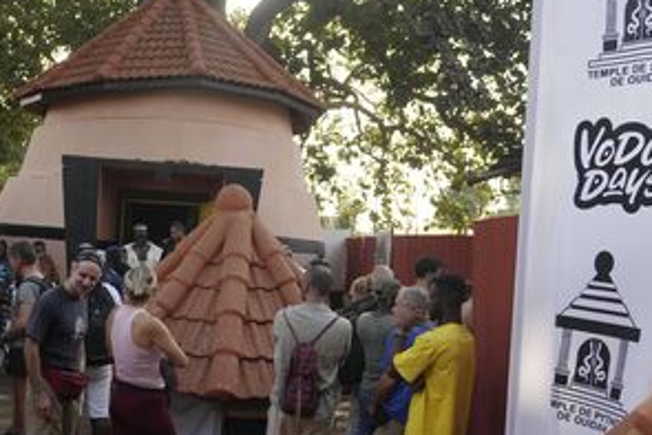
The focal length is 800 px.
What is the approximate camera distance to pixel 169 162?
451 inches

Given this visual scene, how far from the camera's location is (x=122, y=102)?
38.7ft

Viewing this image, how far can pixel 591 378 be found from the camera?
3648 mm

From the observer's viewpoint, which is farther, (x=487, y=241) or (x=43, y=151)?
(x=43, y=151)

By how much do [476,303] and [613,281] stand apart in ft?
8.44

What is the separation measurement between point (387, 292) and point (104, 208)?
20.7ft

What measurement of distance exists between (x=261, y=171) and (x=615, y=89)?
27.0 ft

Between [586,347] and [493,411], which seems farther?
[493,411]

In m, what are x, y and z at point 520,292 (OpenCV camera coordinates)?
(0.95, 0.37, 4.08)

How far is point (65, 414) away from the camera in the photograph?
225 inches

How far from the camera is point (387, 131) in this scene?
71.6 feet

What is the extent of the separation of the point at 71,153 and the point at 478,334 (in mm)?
7810

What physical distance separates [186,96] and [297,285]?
5.16m

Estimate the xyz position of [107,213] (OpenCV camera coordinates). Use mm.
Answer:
(-3379, -69, 11962)

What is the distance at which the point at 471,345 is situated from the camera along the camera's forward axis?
4.98 metres

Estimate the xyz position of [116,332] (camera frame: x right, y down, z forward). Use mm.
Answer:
(-1395, 764, 5138)

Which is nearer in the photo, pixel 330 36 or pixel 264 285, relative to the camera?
pixel 264 285

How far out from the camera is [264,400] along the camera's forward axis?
23.7 ft

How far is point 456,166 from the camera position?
853 inches

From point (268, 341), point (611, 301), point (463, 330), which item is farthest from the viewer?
point (268, 341)

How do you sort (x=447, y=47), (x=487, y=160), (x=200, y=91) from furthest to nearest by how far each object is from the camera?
(x=487, y=160)
(x=447, y=47)
(x=200, y=91)

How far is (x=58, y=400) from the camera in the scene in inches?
215

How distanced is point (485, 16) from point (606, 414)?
12848 mm
